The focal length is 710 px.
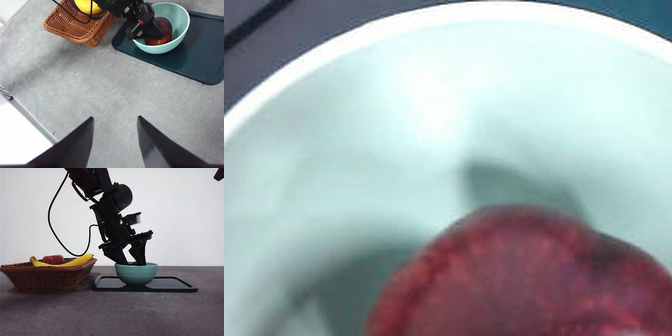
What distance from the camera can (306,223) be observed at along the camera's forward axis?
0.487 ft

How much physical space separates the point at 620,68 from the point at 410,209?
0.193 feet

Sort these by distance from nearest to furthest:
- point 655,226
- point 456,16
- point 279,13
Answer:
point 456,16 → point 655,226 → point 279,13

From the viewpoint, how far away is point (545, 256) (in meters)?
0.111

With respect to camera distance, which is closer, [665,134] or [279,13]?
[665,134]

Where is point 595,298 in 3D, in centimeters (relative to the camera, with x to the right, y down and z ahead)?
(2.2, 2.0, 10.5)

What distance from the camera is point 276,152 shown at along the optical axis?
0.132 metres

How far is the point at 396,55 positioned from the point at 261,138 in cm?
2.7

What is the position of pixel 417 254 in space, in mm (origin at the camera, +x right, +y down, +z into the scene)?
(-5, 15, 123)

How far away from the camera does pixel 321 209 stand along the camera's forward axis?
0.150 meters

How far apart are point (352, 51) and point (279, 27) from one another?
6.4cm

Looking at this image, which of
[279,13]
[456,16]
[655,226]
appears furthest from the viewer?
[279,13]

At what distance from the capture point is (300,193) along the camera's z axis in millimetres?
143

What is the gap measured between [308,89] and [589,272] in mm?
57

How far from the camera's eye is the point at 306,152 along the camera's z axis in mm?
138

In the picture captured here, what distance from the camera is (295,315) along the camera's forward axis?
0.505ft

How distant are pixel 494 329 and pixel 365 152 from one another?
0.056 m

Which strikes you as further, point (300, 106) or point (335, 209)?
point (335, 209)

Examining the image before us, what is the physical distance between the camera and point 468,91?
14.4 cm

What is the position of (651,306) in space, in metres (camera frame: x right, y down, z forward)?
(0.031, 0.021, 0.107)

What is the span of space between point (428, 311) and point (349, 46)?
1.82 inches

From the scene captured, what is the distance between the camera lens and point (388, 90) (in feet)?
0.451
